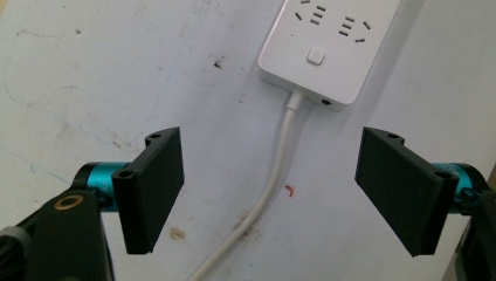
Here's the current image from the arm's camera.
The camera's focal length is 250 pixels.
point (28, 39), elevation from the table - 0.000 m.
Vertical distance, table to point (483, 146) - 0.000 m.
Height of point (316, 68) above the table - 0.029 m.
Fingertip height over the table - 0.121 m.
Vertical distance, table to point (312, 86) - 0.029 m.
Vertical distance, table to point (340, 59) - 0.029 m.
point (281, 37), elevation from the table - 0.029 m.
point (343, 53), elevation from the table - 0.029 m.
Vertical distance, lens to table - 0.235 m.
